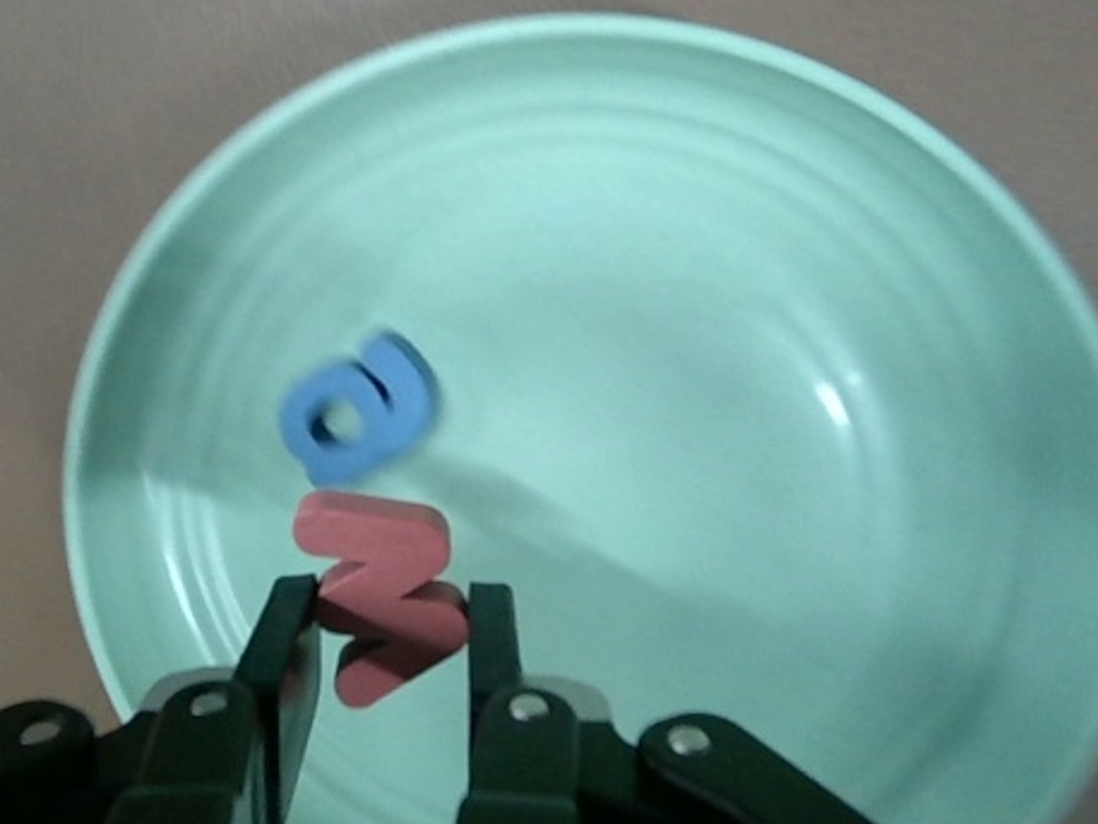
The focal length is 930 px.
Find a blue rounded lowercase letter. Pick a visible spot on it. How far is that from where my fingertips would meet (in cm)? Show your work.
Where the fingertips would meet: pixel (391, 662), depth ≈ 16.4 cm
Blue rounded lowercase letter: pixel (361, 402), depth ≈ 19.0 cm
Ahead = object depth − fingertip depth = 19.0 − 16.4 = 2.6 cm
Right of the fingertips ≈ -0.8 cm
Down from the fingertips ≈ -4.4 cm
Total distance = √(ahead² + right² + down²) = √(2.6² + (-0.8)² + (-4.4)²) = 5.2 cm
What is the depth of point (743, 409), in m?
0.186
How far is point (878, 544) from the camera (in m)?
0.187
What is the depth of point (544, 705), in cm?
11.8
